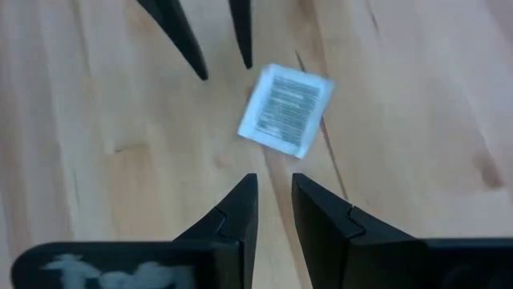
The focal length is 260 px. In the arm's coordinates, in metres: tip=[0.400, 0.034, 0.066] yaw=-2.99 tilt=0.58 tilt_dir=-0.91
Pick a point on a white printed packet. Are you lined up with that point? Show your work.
White printed packet: at (291, 95)
Going straight down, the gripper lands at: (303, 185)
Gap right in the picture ≈ -0.008 m
Gap up in the picture ≈ 0.063 m
Picture right, in the arm's axes = (cos(yaw), sin(yaw)) = (cos(-2.99), sin(-2.99)) = (-0.989, -0.151)
Picture up, in the arm's axes = (-sin(yaw), cos(yaw)) = (0.151, -0.989)
Move = gap right × picture right + gap up × picture up = -0.008 × (-0.989, -0.151) + 0.063 × (0.151, -0.989) = (0.017, -0.061) m
Goal = tip + move = (0.400, 0.034) + (0.017, -0.061) = (0.417, -0.027) m
Distance to move = √(0.017² + (-0.061)²) = 0.063 m
Lined up (within 0.02 m)? 0.063 ≥ 0.02, so no
